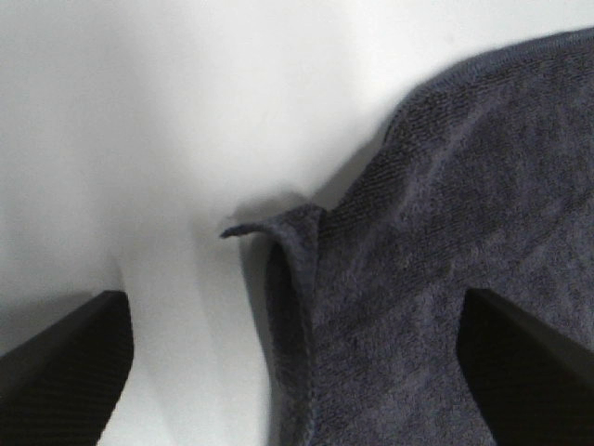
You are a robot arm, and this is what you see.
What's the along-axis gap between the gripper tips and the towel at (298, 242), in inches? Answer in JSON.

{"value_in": 0.7}

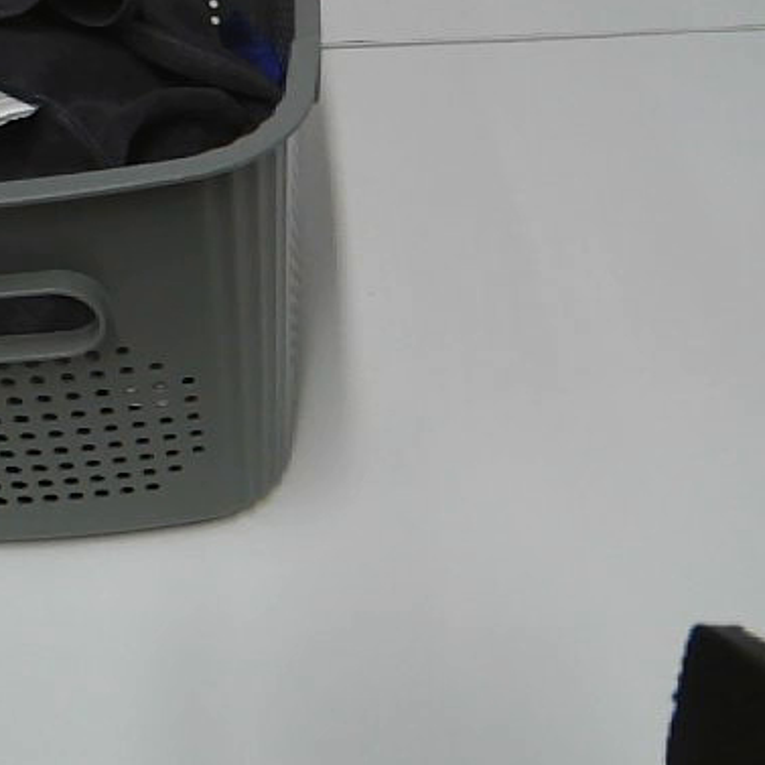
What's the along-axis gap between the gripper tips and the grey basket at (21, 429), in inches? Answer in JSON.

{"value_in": 9.6}

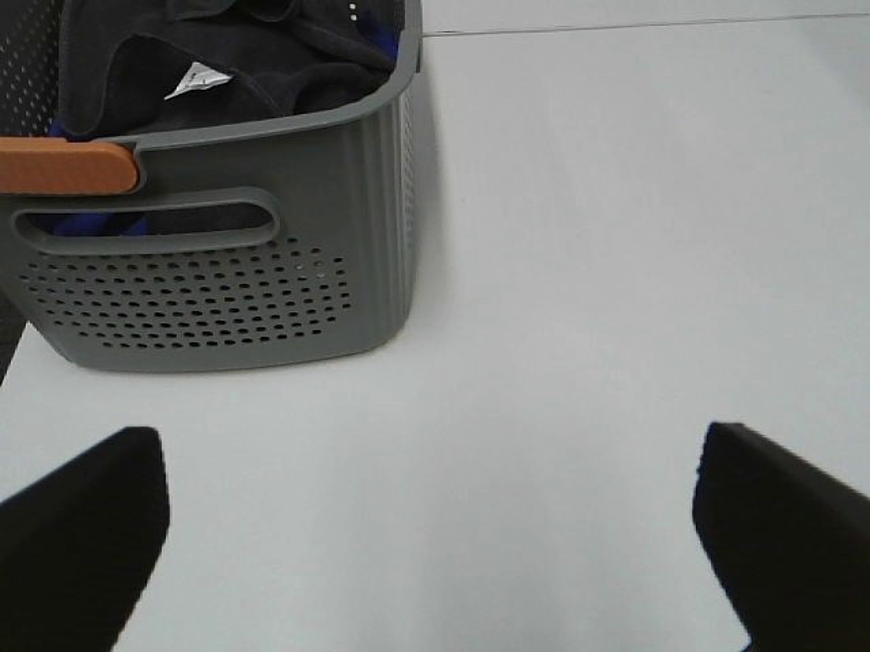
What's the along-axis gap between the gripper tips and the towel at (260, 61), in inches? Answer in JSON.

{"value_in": 15.6}

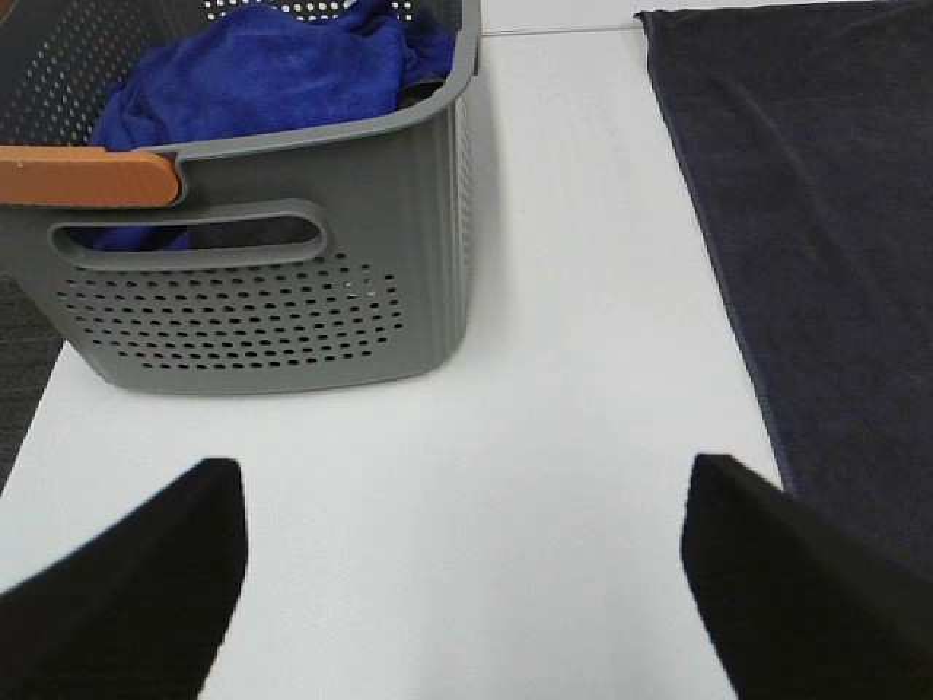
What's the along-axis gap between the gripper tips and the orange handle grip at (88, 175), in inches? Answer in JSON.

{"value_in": 7.3}

